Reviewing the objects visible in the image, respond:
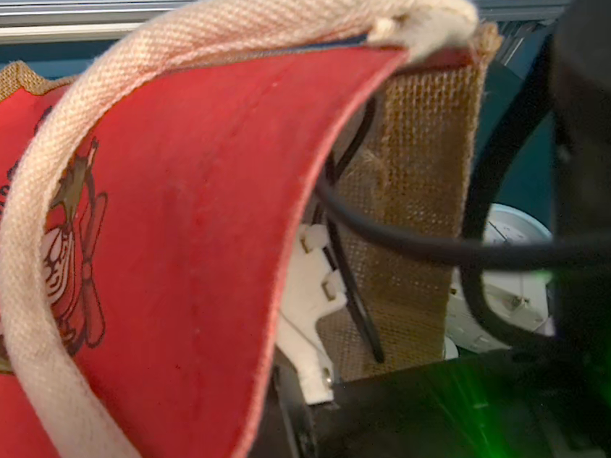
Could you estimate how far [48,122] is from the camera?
12.7cm

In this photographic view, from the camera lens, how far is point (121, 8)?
0.47m

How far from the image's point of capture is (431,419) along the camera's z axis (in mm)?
114

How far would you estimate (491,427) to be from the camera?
11.3 cm

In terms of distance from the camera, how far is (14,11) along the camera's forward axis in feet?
1.37

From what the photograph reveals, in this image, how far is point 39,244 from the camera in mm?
123

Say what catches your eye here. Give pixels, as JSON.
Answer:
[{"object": "cream handle", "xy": [23, 268]}]
